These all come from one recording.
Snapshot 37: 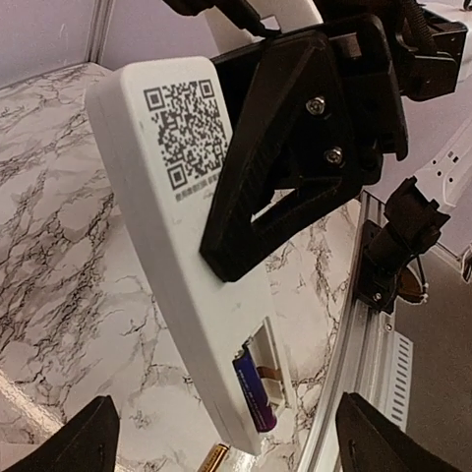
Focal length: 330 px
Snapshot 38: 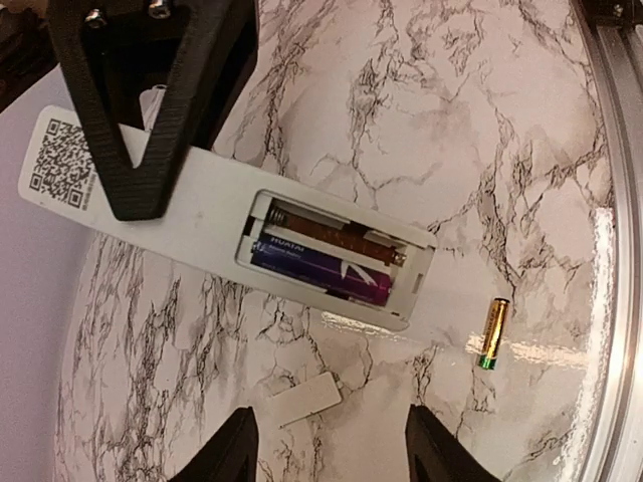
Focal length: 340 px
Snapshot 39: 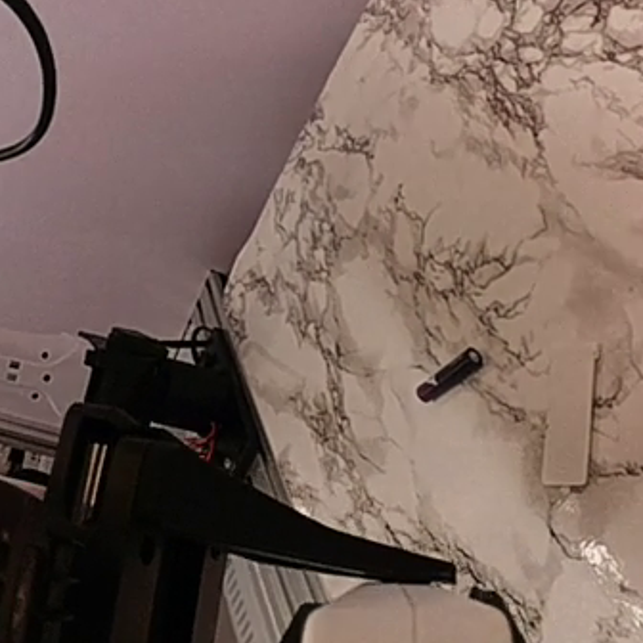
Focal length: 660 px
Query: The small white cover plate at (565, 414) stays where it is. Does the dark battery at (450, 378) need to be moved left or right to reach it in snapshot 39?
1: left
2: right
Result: 2: right
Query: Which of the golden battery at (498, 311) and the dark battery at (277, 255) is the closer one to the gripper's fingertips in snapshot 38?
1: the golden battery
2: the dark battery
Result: 2: the dark battery
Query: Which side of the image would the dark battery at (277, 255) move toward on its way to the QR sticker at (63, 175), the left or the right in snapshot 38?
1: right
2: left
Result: 2: left
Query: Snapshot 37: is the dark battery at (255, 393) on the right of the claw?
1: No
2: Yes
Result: 2: Yes
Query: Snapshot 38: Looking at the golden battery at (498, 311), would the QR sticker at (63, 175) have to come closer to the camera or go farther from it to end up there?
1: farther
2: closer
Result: 1: farther
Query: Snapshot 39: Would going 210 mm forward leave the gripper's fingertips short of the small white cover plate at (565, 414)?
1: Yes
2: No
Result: 2: No
